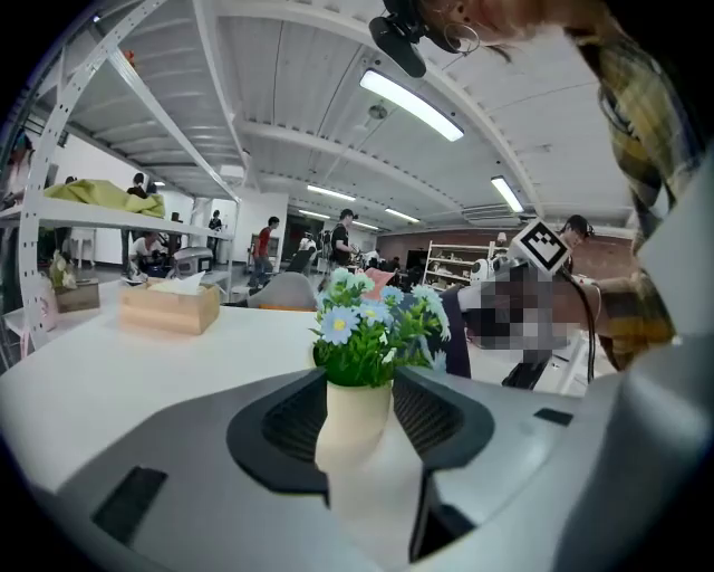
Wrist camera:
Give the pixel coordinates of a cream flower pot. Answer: 355,422
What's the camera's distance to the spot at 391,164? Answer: Its depth is about 2.82 m.
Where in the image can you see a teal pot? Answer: I can't tell, because I don't see any teal pot.
